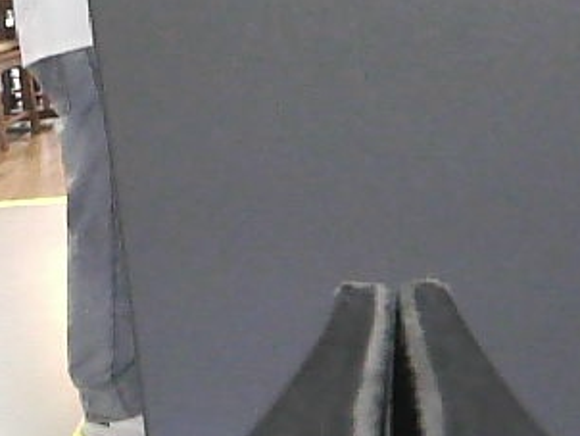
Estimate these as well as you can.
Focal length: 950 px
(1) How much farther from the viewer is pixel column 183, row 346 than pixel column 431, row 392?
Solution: ~49.0 centimetres
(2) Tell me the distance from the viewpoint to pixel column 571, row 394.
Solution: ~57.3 centimetres
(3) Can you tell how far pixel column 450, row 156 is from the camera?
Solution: ~52.6 centimetres
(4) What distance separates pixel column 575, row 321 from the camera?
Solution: ~55.6 centimetres
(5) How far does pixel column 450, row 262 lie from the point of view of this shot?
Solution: ~55.0 centimetres
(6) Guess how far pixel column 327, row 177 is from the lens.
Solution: ~53.7 centimetres
